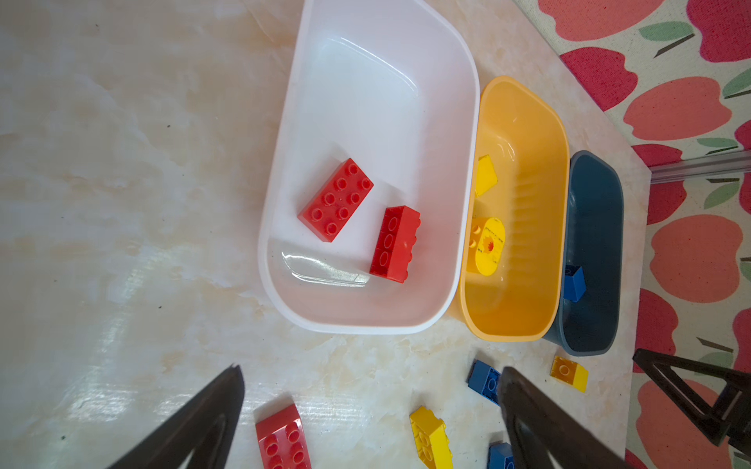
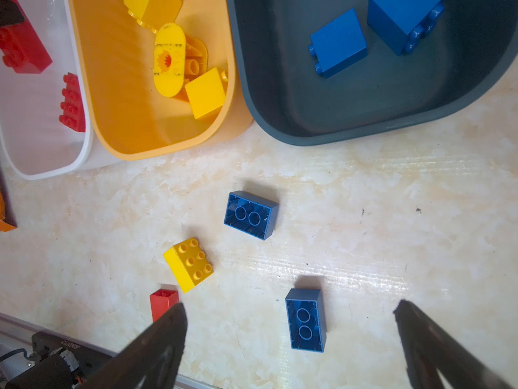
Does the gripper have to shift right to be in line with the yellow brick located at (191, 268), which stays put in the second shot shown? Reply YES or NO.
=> NO
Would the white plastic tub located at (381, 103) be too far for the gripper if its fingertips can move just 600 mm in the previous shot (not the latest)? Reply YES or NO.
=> NO
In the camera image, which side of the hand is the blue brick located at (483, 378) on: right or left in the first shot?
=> Right
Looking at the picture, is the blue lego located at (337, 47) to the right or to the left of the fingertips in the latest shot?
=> Right
